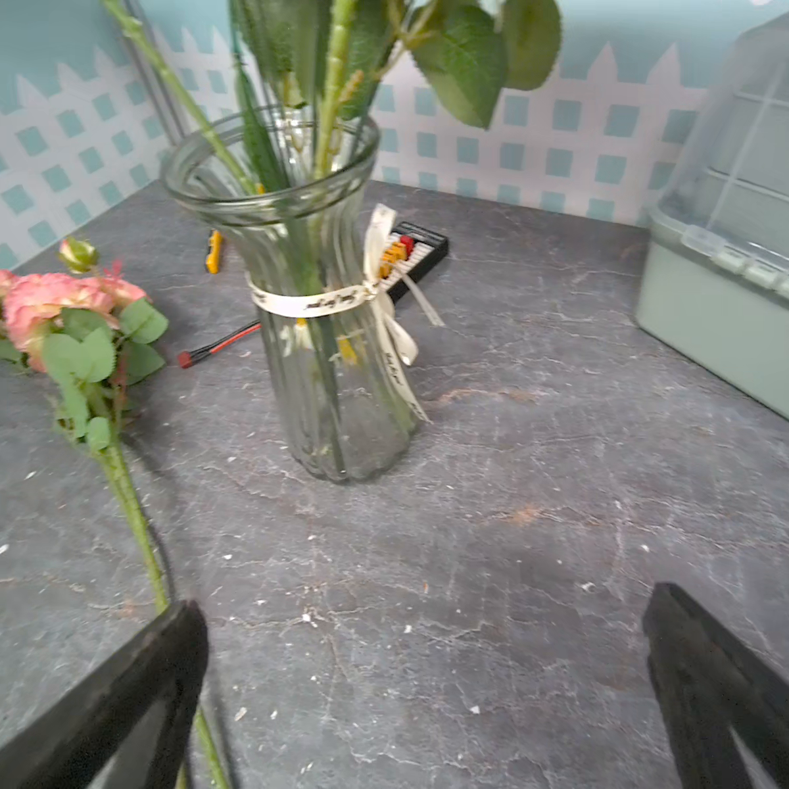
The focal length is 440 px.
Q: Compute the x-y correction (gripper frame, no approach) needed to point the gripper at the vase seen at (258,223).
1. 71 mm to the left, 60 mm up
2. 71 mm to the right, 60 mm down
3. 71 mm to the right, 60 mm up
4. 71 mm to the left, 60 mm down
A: 1. 71 mm to the left, 60 mm up
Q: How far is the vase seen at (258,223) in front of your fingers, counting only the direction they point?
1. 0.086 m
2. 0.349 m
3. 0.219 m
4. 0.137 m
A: 4. 0.137 m
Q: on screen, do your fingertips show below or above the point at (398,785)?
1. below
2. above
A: 2. above
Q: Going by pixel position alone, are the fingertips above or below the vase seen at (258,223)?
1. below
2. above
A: 1. below
